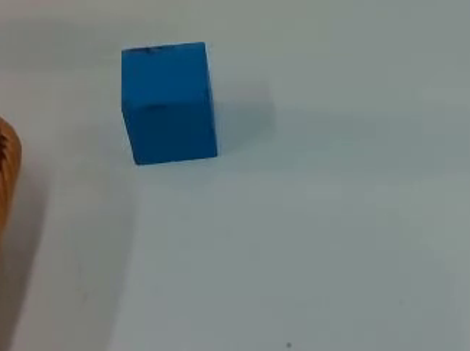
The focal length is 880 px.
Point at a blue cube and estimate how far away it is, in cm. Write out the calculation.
Location: (167, 103)
Opposite edges: (161, 45), (173, 163)
Apparent span = √((173 − 161)² + (163 − 45)²) = 119 px
Real span ≈ 7.0 cm
Depth = focal length × real span ÷ apparent span = 880 × 7.0 ÷ 119 = 51.8 cm
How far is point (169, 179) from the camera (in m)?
0.519
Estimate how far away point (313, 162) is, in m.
0.525
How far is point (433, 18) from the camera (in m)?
0.609
